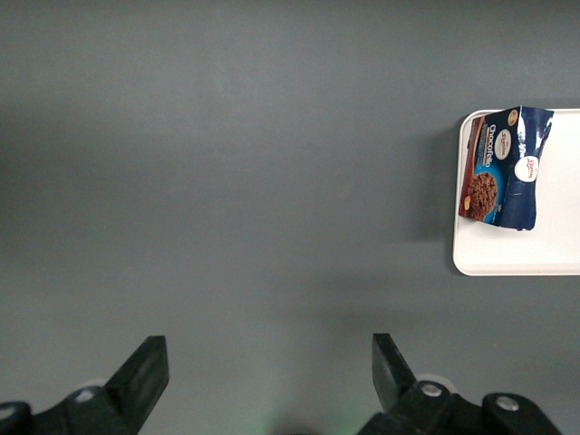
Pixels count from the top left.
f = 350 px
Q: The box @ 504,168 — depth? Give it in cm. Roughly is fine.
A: About 47cm.
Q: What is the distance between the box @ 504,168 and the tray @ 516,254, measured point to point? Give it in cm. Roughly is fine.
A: About 20cm.
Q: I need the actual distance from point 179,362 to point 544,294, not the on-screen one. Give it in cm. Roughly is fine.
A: About 66cm.
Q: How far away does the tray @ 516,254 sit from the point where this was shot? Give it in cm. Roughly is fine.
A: About 58cm.
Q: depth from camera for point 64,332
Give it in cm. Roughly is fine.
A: About 63cm.
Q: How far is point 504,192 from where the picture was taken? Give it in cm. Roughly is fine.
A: About 46cm.
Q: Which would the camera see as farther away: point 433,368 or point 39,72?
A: Point 433,368.
